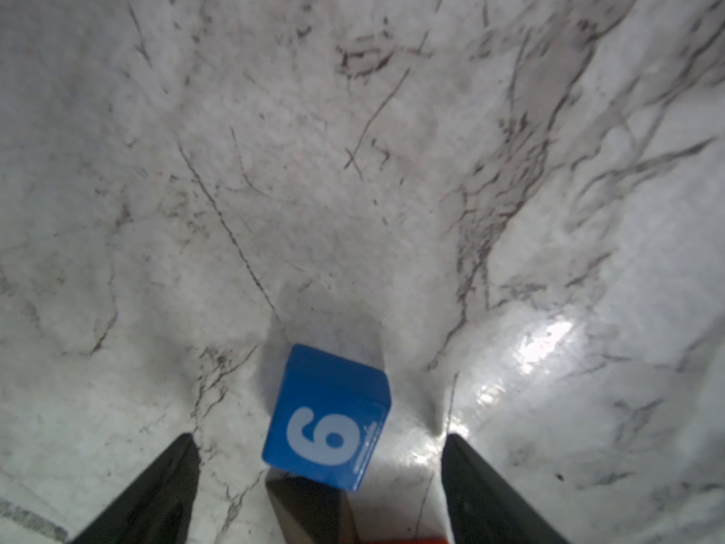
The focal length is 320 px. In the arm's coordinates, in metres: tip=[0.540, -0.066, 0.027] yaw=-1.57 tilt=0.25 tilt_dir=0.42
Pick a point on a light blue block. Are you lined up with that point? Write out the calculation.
Light blue block: pixel (332, 405)
Going straight down, the gripper lands at: (318, 454)
Gap right in the image ~ 0.005 m
Gap up in the image ~ 0.019 m
Image right, in the arm's axes = (cos(yaw), sin(yaw)) = (cos(-1.57), sin(-1.57)) = (0.001, -1.000)
Image up, in the arm's axes = (-sin(yaw), cos(yaw)) = (1.000, 0.001)
Move = gap right * image right + gap up * image up = 0.005 * (0.001, -1.000) + 0.019 * (1.000, 0.001) = (0.019, -0.005) m
Goal = tip + move = (0.540, -0.066) + (0.019, -0.005) = (0.559, -0.071) m
Length of the move = sqrt(0.019**2 + (-0.005)**2) = 0.01965 m
Lined up (within 0.02 m)? 0.01965 < 0.02, so yes
